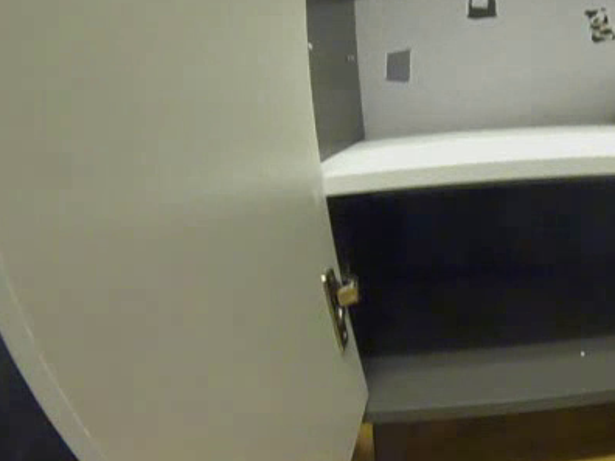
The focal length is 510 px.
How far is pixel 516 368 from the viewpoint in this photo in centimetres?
36.5

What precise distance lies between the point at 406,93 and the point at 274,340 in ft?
1.399

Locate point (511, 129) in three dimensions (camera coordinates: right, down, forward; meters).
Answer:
(0.223, -0.136, 0.519)

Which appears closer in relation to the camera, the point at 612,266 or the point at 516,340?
the point at 516,340

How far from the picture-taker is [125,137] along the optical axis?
0.152 m

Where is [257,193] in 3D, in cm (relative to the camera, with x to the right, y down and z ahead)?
(-2.6, -2.1, 24.7)

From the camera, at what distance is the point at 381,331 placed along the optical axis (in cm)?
47.7

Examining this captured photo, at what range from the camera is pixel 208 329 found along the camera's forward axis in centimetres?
19.0

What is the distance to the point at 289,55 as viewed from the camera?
0.291 meters

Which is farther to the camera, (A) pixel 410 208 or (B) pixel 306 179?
(A) pixel 410 208

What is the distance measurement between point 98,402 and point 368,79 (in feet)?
1.746

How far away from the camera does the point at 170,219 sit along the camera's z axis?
176 mm

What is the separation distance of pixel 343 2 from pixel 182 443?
50.7cm

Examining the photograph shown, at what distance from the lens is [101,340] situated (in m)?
0.132

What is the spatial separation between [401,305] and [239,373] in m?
0.346

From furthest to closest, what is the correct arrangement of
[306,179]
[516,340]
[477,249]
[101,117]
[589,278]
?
[477,249] > [589,278] > [516,340] > [306,179] > [101,117]

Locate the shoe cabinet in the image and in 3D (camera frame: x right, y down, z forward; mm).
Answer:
(586, 162), at (181, -57, 290)

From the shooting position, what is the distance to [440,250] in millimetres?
601
